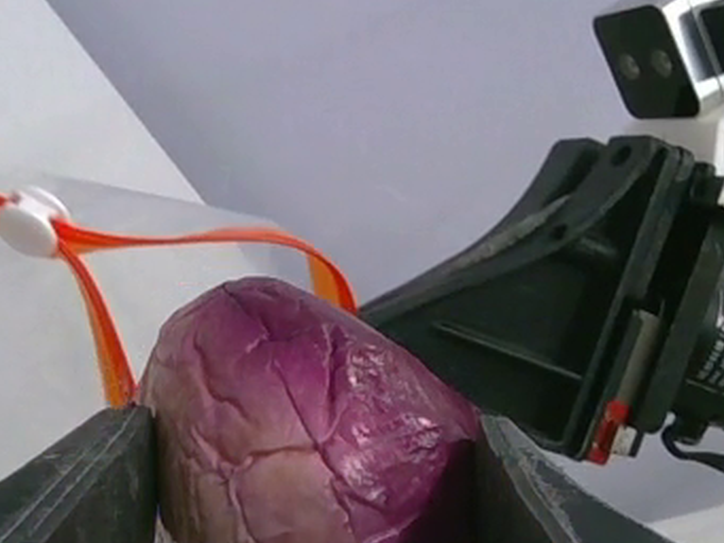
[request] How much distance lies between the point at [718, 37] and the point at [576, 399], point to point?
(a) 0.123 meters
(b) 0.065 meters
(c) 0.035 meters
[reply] a
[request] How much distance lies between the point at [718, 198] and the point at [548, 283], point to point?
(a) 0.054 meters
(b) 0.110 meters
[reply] a
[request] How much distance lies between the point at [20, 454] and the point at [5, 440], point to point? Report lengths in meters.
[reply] 0.012 meters
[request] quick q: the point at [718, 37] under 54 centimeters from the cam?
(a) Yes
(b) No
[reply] a
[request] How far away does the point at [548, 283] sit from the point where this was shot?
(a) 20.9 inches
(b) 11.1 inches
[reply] b
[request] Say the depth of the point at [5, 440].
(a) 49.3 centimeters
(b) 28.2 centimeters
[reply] a
